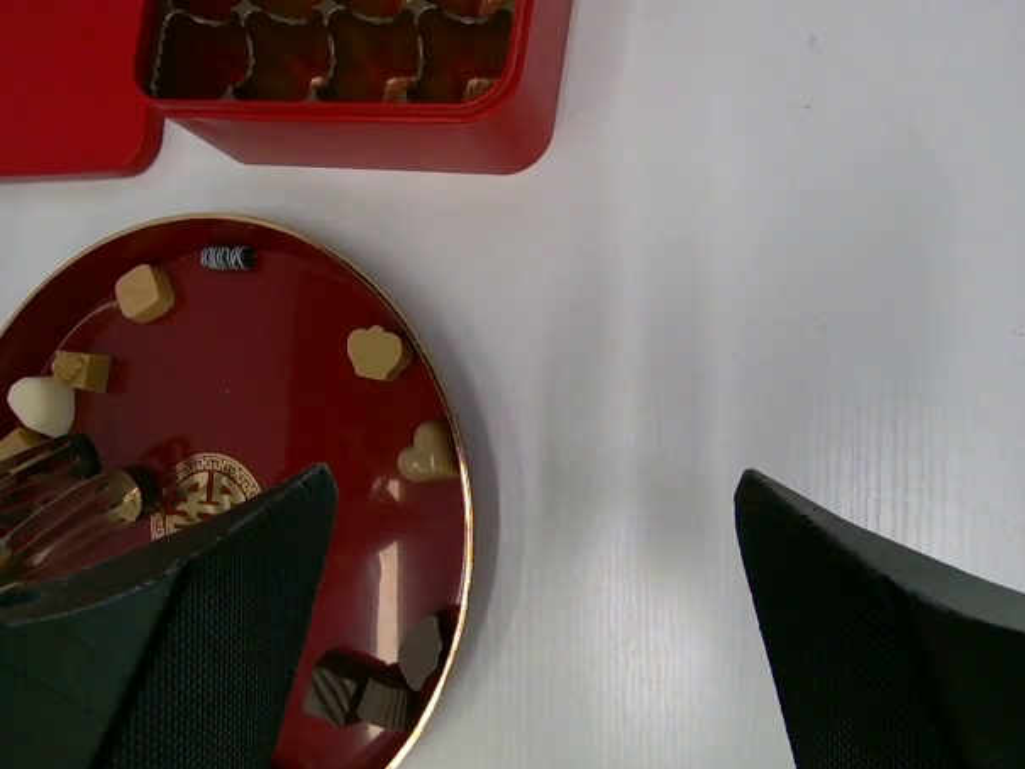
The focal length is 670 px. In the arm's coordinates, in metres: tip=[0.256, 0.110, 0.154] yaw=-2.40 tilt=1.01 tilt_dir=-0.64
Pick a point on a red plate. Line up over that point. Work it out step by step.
Red plate: pixel (243, 376)
Going straight down, the gripper lands at: (629, 483)
Gap right in the image ~ -0.194 m
Gap up in the image ~ 0.052 m
Image right, in the arm's axes = (cos(yaw), sin(yaw)) = (cos(-2.40), sin(-2.40)) = (-0.737, -0.675)
Image up, in the arm's axes = (-sin(yaw), cos(yaw)) = (0.675, -0.737)
Move = gap right * image right + gap up * image up = -0.194 * (-0.737, -0.675) + 0.052 * (0.675, -0.737) = (0.178, 0.093) m
Target = tip + move = (0.256, 0.110) + (0.178, 0.093) = (0.434, 0.203) m
Length of the move = sqrt(0.178**2 + 0.093**2) = 0.201 m
Lined up before moving (within 0.02 m)? 0.201 >= 0.02, so no
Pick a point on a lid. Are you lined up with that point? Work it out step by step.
Lid: pixel (77, 117)
Going straight down, the gripper lands at: (629, 483)
Gap right in the image ~ -0.310 m
Gap up in the image ~ 0.203 m
Image right, in the arm's axes = (cos(yaw), sin(yaw)) = (cos(-2.40), sin(-2.40)) = (-0.737, -0.675)
Image up, in the arm's axes = (-sin(yaw), cos(yaw)) = (0.675, -0.737)
Move = gap right * image right + gap up * image up = -0.310 * (-0.737, -0.675) + 0.203 * (0.675, -0.737) = (0.365, 0.060) m
Target = tip + move = (0.256, 0.110) + (0.365, 0.060) = (0.621, 0.170) m
Length of the move = sqrt(0.365**2 + 0.060**2) = 0.370 m
Lined up (within 0.02 m)? 0.370 >= 0.02, so no
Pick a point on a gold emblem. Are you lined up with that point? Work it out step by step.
Gold emblem: pixel (209, 483)
Going straight down, the gripper lands at: (629, 483)
Gap right in the image ~ -0.212 m
Gap up in the image ~ -0.002 m
Image right, in the arm's axes = (cos(yaw), sin(yaw)) = (cos(-2.40), sin(-2.40)) = (-0.737, -0.675)
Image up, in the arm's axes = (-sin(yaw), cos(yaw)) = (0.675, -0.737)
Move = gap right * image right + gap up * image up = -0.212 * (-0.737, -0.675) + (-0.002) * (0.675, -0.737) = (0.155, 0.145) m
Target = tip + move = (0.256, 0.110) + (0.155, 0.145) = (0.411, 0.255) m
Length of the move = sqrt(0.155**2 + 0.145**2) = 0.212 m
Lined up (within 0.02 m)? 0.212 >= 0.02, so no
